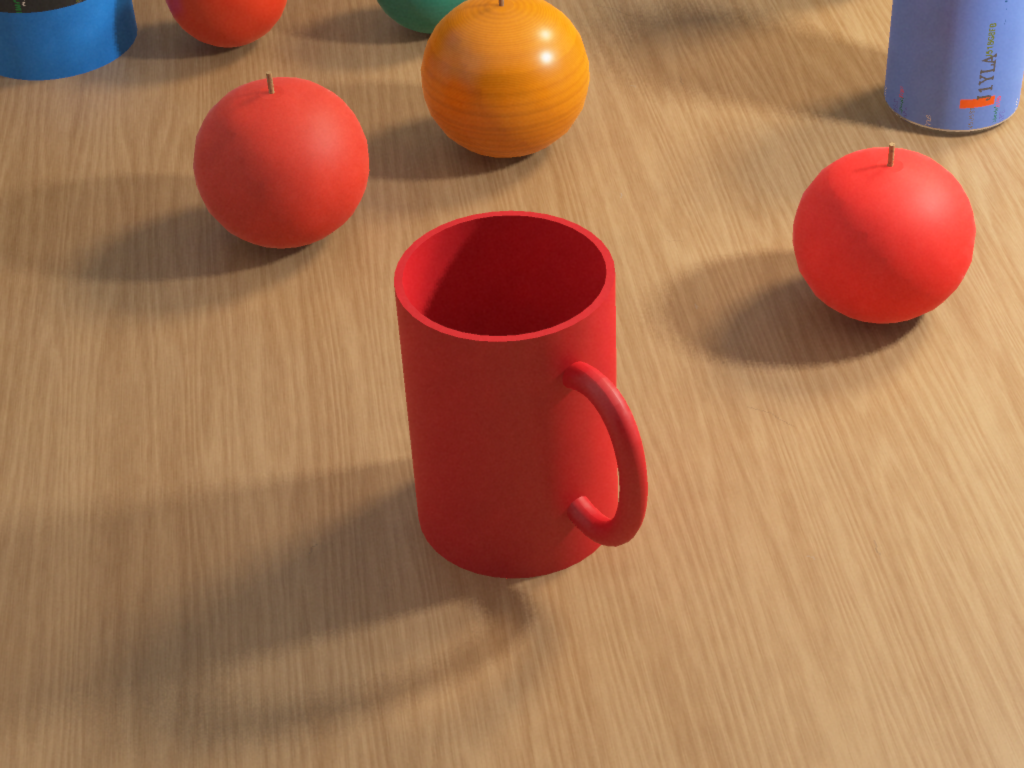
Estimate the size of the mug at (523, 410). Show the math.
Physical size ~ 13.5 cm
Edge pixels: (502, 211), (541, 575)
Size in pixels = sqrt((541 - 502)**2 + (575 - 211)**2) = 366 px
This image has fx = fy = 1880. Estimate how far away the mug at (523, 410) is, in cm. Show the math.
Distance = focal length * physical size / size in pixels = 1880 * 13.5 / 366 = 69.3 cm
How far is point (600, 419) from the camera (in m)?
0.670
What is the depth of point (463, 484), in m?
0.673
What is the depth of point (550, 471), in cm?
66.7
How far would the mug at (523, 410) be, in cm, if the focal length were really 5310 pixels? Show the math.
Distance = focal length * physical size / size in pixels = 5310 * 13.5 / 366 = 195.9 cm
